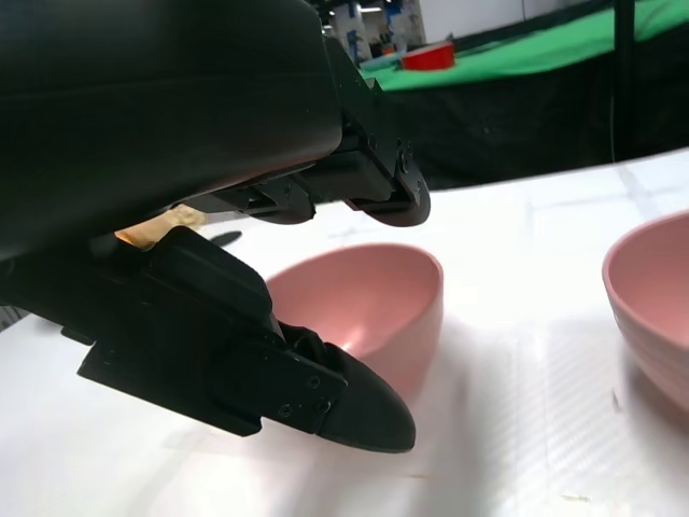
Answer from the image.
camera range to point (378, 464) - 7 in
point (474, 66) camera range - 29 in
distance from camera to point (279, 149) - 3 in
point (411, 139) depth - 32 in
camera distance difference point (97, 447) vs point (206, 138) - 7 in
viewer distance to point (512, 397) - 8 in
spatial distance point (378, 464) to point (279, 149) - 6 in
